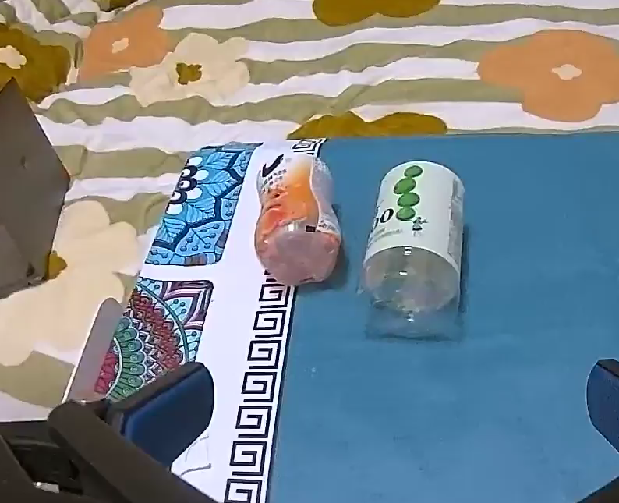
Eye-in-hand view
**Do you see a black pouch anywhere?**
Nope

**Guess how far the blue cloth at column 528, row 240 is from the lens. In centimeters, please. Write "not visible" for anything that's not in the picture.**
40.9

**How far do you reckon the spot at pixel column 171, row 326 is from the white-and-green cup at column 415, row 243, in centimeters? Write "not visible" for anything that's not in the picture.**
19.0

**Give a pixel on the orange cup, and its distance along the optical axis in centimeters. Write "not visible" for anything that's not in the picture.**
column 297, row 220, 38.4 cm

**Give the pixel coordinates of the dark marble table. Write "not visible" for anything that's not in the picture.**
not visible

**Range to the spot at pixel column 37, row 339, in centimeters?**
69.9

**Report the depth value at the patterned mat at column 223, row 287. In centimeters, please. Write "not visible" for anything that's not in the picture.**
43.4

